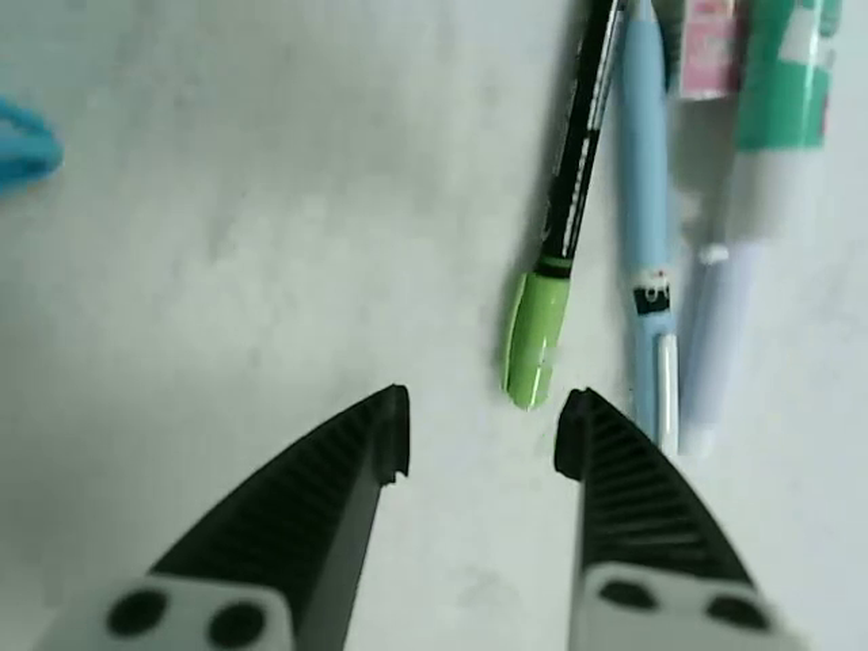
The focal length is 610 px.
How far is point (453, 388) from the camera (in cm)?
19.8
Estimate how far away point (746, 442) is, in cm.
20.3
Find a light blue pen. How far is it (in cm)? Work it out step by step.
Location: (647, 204)
Edge pixels: (620, 229), (669, 227)
Span in pixels = sqrt((669 - 620)**2 + (229 - 227)**2) = 49 px
Actual span ~ 1.4 cm
Distance from the camera = focal length * actual span / span in pixels = 610 * 1.4 / 49 = 17.4 cm
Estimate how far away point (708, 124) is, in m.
0.179
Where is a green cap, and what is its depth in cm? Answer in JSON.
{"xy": [537, 334], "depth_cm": 18.9}
